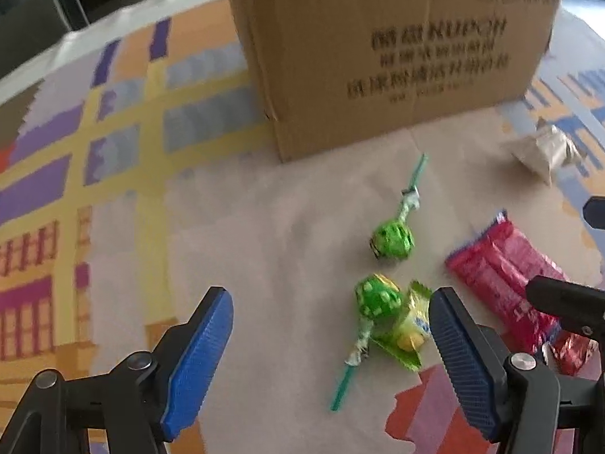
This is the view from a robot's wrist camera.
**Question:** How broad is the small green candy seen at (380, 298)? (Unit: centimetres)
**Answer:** 2.3cm

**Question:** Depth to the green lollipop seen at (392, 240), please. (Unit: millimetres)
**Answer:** 186mm

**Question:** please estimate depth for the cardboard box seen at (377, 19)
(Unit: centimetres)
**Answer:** 17.1cm

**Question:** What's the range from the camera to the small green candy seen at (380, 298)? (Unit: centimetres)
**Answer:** 17.0cm

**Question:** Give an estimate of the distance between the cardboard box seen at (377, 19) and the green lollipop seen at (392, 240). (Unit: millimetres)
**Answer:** 121mm

